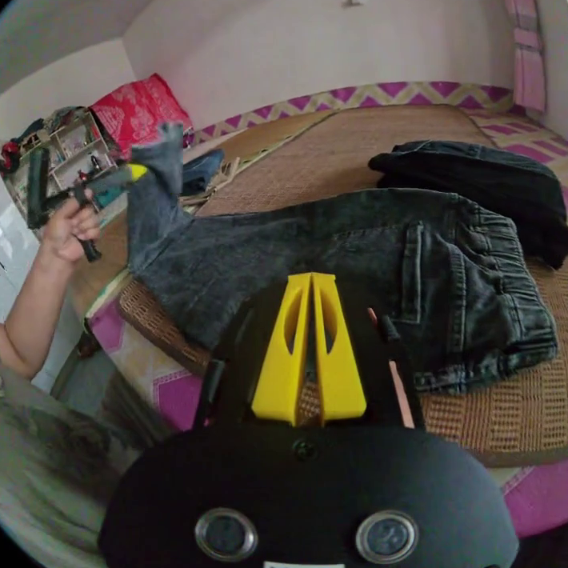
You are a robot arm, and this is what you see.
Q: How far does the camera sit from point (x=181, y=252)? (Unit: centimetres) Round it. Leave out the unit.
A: 58
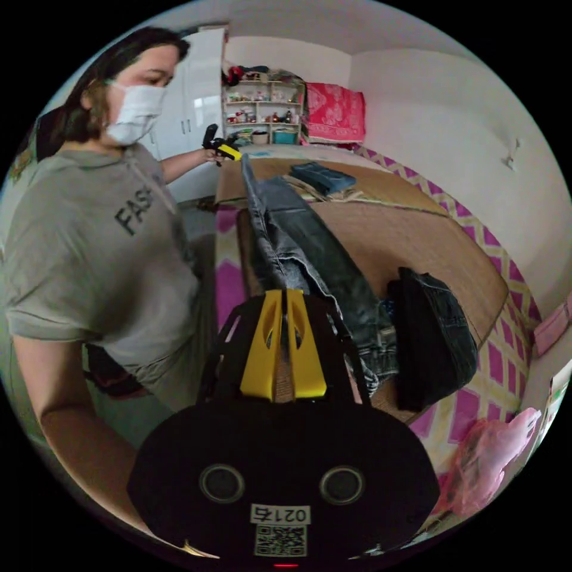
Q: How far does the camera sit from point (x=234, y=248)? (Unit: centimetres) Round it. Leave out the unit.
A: 62
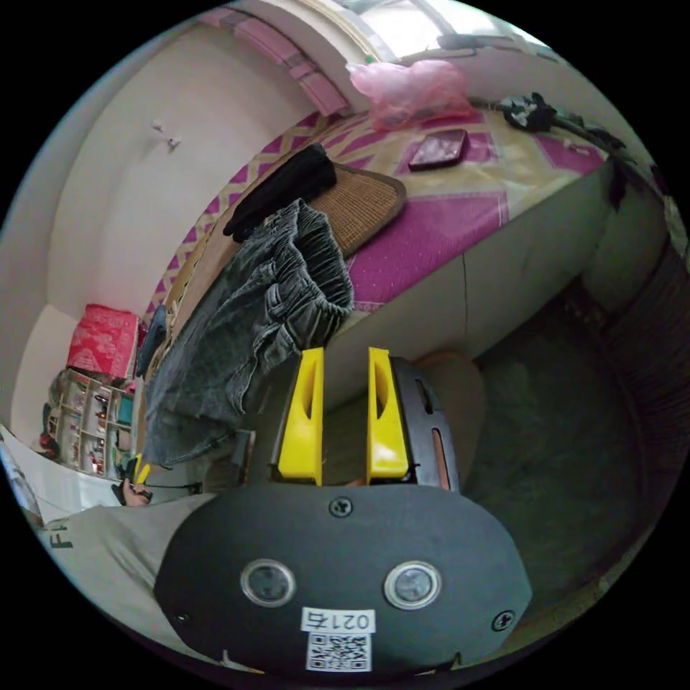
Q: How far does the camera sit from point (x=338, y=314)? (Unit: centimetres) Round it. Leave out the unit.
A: 23
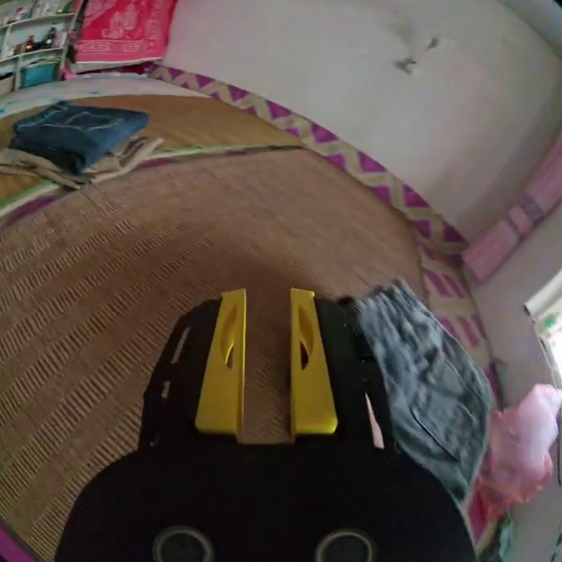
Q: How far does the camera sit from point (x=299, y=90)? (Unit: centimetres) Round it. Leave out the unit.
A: 153
